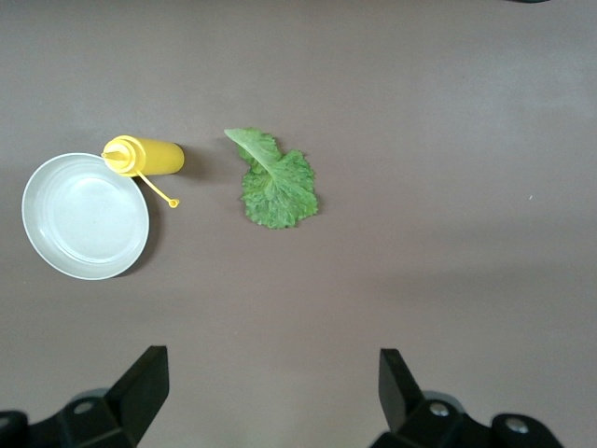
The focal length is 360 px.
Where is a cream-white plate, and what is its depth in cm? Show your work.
Pixel: (86, 217)
Opposite edges: (30, 179), (139, 255)
Span in the image = √((139 - 30)² + (255 - 179)²) = 133 px
Physical span ≈ 19.8 cm
Depth = focal length × physical span / span in the image = 360 × 19.8 / 133 = 53.6 cm
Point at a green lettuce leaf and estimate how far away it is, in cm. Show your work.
Pixel: (278, 196)
Opposite edges: (264, 133), (288, 226)
Span in the image = √((288 - 264)² + (226 - 133)²) = 96 px
Physical span ≈ 14.3 cm
Depth = focal length × physical span / span in the image = 360 × 14.3 / 96 = 53.6 cm
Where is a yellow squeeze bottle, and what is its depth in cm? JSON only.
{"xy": [131, 156], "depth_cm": 40.9}
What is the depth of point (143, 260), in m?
0.586
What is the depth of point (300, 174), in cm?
54.4
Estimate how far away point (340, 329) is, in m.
0.595
